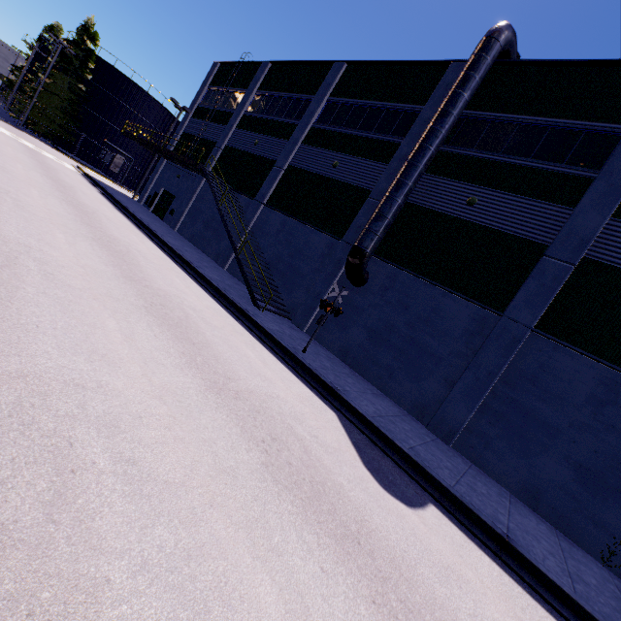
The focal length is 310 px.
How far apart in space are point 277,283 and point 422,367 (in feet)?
29.8

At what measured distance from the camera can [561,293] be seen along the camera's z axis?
10516mm

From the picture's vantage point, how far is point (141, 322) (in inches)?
257

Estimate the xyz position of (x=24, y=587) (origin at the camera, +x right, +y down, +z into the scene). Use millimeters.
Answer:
(-1827, 1771, 1985)

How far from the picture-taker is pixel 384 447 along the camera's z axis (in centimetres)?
778

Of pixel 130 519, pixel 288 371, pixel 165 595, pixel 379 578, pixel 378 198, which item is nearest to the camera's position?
pixel 165 595

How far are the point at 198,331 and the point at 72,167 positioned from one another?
2989 centimetres

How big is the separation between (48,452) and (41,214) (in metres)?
9.72

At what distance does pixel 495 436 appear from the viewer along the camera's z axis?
10.5m

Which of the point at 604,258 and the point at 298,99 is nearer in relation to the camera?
the point at 604,258

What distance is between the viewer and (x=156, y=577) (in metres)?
2.45

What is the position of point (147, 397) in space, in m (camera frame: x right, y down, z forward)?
(-2.32, 1.23, 4.41)

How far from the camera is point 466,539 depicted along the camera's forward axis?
19.6 feet

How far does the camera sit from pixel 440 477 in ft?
24.2

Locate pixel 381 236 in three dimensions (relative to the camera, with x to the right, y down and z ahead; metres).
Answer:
(3.12, -3.25, 13.59)

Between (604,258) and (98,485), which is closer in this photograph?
(98,485)

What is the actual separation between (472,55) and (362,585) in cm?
1786

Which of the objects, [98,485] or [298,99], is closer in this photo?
[98,485]

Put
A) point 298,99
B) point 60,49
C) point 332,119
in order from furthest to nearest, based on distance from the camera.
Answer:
1. point 60,49
2. point 298,99
3. point 332,119

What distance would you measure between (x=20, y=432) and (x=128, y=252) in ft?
32.2

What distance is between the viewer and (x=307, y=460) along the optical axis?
209 inches

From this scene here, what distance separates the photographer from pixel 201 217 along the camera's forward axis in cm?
2369

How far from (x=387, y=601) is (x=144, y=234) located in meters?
18.2
